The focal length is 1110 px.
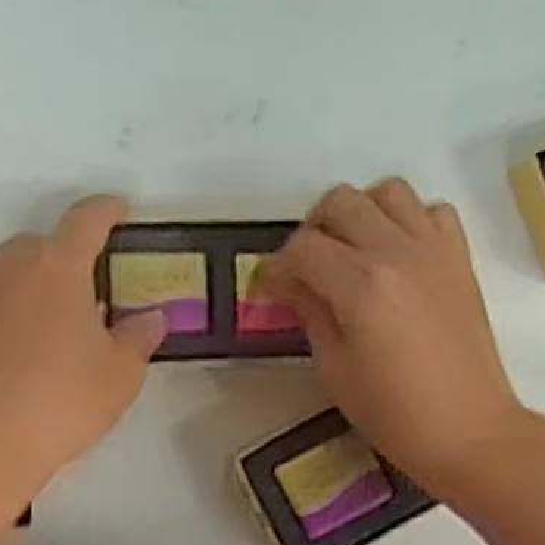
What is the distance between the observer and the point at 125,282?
0.431 metres

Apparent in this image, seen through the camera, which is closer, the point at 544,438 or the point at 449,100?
the point at 544,438

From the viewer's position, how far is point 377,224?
39.8cm

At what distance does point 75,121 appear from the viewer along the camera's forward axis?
18.16 inches

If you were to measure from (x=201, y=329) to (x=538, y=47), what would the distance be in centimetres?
20.0

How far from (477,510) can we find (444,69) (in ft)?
0.677

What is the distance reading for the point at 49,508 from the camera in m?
0.440

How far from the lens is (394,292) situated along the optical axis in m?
0.384

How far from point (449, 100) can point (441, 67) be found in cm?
1.6

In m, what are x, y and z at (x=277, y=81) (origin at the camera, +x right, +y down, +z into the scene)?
(0.002, -0.081, 0.480)

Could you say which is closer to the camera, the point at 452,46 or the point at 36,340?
the point at 36,340

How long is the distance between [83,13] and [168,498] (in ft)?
0.673

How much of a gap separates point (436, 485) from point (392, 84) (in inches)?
7.37

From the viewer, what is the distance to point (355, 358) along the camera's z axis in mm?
391

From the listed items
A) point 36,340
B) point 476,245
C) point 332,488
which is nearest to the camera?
point 36,340

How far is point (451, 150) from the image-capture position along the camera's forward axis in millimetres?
486

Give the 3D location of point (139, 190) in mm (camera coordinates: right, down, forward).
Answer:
(-55, -34, 461)

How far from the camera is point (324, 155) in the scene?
0.477m

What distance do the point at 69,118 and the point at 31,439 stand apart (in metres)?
0.172

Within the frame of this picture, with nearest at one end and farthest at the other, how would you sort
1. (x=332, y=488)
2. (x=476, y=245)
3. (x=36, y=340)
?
(x=36, y=340) → (x=332, y=488) → (x=476, y=245)

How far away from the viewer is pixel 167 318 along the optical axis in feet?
1.410

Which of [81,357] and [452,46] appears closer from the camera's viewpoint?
[81,357]

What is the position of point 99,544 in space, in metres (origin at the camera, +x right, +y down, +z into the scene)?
(-0.071, 0.111, 0.445)
